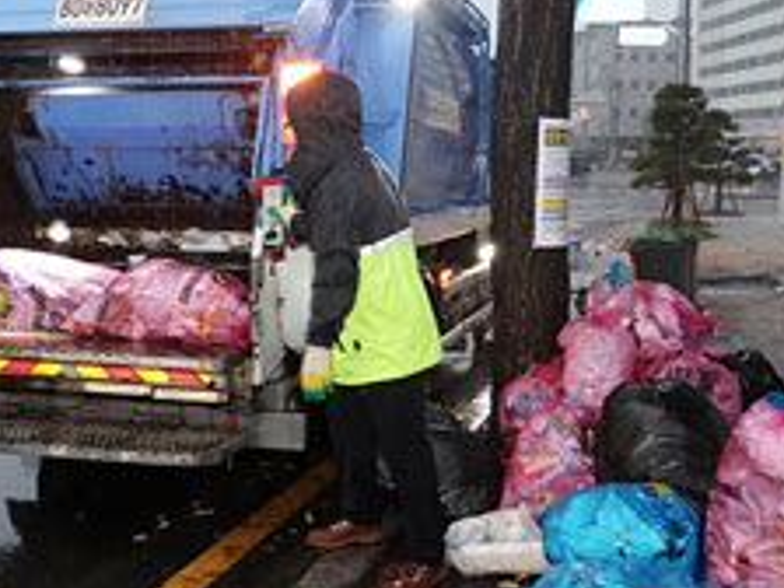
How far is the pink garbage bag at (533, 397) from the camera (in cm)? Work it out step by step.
Endpoints: (560, 358), (501, 434)
Physical span: about 42.5 cm
Apparent span = sqrt((560 - 501)^2 + (434 - 358)^2) = 96 px
Focal length: about 1140 px
Depth = focal length * physical span / apparent span = 1140 * 42.5 / 96 = 504.7 cm
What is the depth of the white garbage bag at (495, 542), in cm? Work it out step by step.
Endpoints: (444, 542), (543, 542)
Physical span: about 36.4 cm
Apparent span = 543 - 444 = 99 px
Depth = focal length * physical span / apparent span = 1140 * 36.4 / 99 = 419.2 cm
